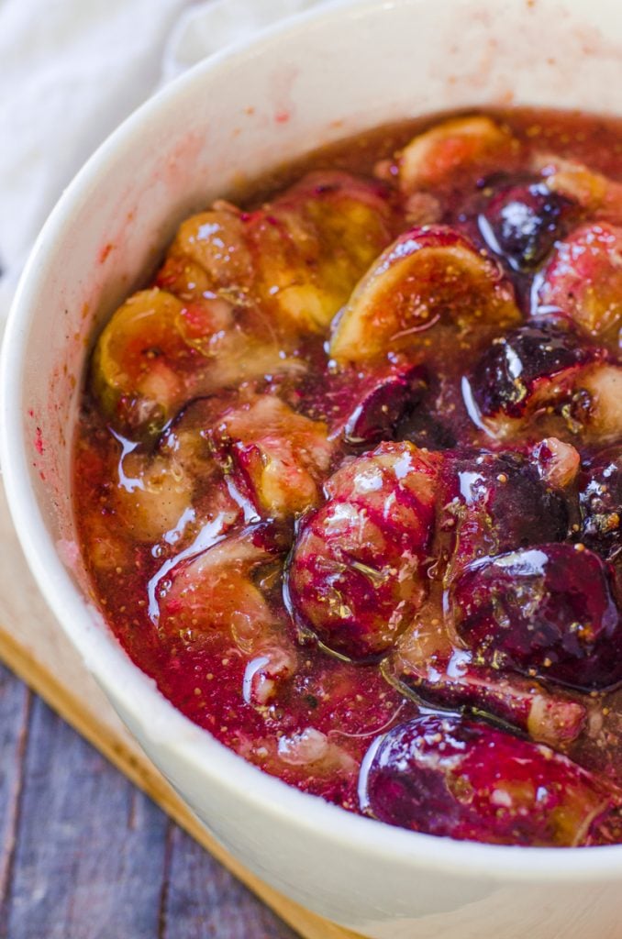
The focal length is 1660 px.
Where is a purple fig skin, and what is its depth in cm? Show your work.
Pixel: (364, 551)
Edge pixels: (331, 649), (404, 444)
Size in pixels = sqrt((404 - 331)^2 + (649 - 444)^2) = 218 px
True size: about 3.5 cm
Depth = focal length * true size / size in pixels = 1660 * 3.5 / 218 = 26.7 cm
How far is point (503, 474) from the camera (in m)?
0.270
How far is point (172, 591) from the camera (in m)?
0.274
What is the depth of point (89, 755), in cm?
35.8
